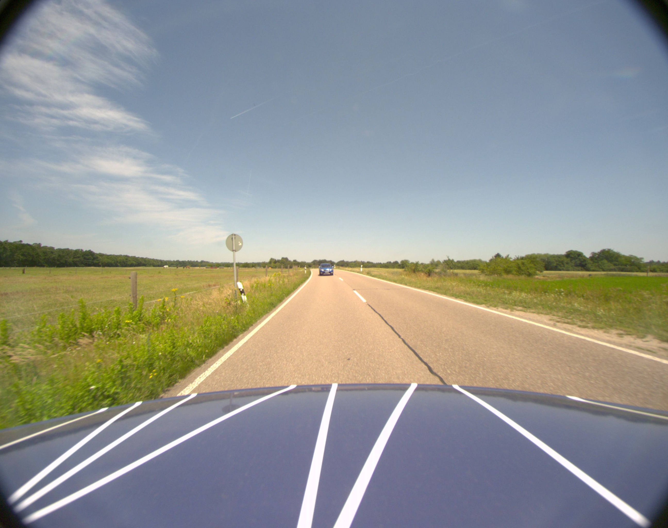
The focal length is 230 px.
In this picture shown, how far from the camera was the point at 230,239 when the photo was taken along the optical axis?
7.73 meters

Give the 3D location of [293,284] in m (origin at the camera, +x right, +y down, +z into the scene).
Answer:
(-3.00, 1.26, 16.81)

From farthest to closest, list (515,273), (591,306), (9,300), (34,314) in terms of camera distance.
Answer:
(515,273), (9,300), (34,314), (591,306)

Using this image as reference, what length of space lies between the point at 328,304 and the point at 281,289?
16.0 feet

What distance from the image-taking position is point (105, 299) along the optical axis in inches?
469

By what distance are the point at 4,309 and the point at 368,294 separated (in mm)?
15400

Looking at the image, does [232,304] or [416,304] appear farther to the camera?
[416,304]

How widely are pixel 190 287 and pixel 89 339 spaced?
14027 millimetres

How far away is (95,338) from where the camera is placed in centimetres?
455

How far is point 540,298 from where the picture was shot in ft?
27.2

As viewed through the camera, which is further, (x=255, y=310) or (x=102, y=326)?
(x=255, y=310)

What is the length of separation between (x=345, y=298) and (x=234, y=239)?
5570 millimetres

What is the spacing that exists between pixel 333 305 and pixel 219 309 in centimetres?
410

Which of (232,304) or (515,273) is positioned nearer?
(232,304)

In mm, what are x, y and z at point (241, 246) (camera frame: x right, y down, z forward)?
(-3080, -657, 7676)

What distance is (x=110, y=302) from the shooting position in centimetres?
1045

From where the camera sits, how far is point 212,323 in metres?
5.80

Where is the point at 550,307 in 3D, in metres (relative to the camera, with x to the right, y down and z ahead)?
(6.56, 1.26, 7.17)

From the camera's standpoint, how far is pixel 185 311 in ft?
21.9

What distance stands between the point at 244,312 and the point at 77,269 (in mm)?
77339

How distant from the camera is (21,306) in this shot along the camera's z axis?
32.9 ft

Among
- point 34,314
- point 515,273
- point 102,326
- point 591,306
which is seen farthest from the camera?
point 515,273

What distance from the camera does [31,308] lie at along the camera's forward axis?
31.7 feet
